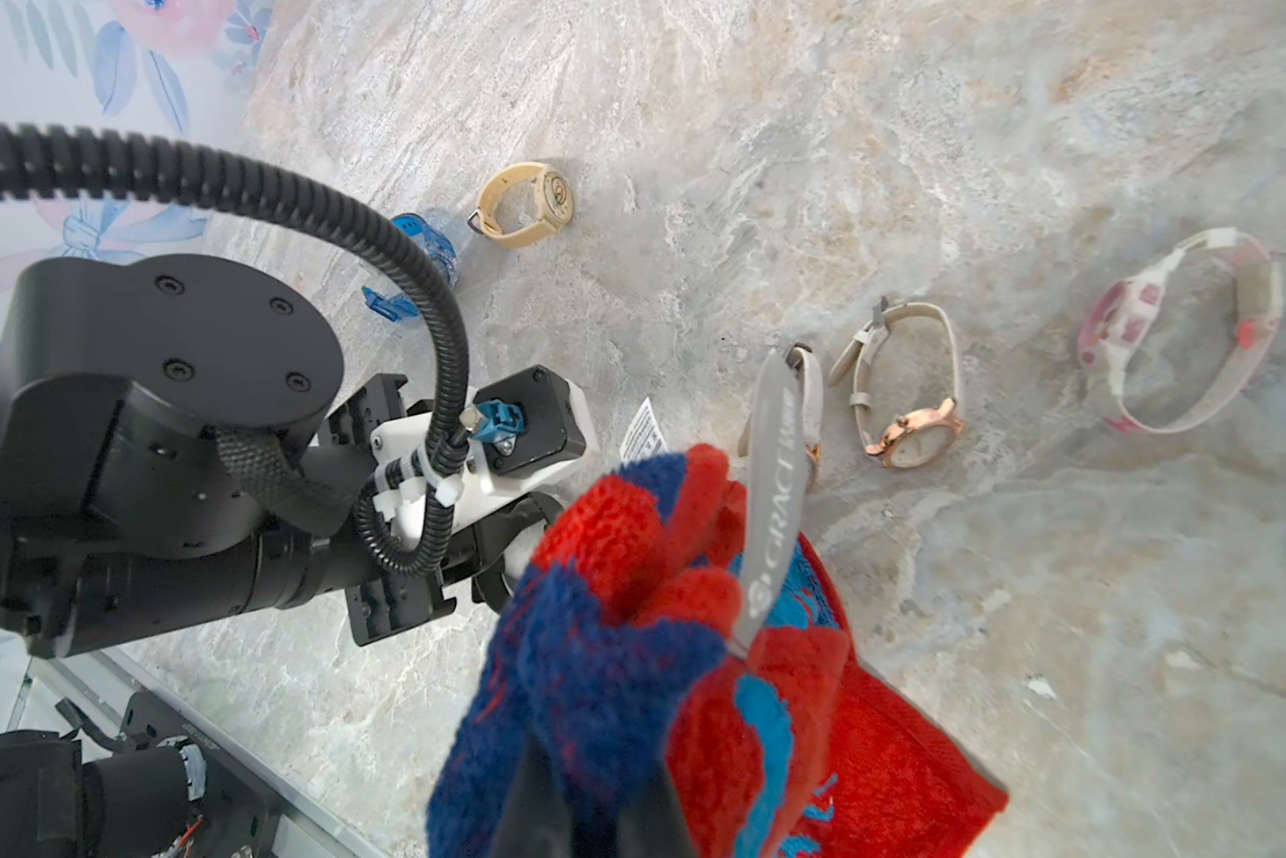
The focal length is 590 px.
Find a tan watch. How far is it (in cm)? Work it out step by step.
Pixel: (921, 436)
Endpoints: (889, 305), (902, 468)
Apparent size = √((902 − 889)² + (468 − 305)²) = 164 px
True size ≈ 6.7 cm
Distance = focal length × true size / apparent size = 590 × 6.7 / 164 = 24.1 cm
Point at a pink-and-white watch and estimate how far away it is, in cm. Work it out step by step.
Pixel: (1108, 340)
Endpoints: (1144, 269), (1227, 403)
Apparent size = √((1227 − 1144)² + (403 − 269)²) = 158 px
True size ≈ 5.2 cm
Distance = focal length × true size / apparent size = 590 × 5.2 / 158 = 19.4 cm
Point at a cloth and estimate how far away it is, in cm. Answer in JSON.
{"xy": [715, 714], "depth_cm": 7.6}
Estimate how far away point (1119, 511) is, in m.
0.218
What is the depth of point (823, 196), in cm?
30.1
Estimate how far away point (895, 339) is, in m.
0.269
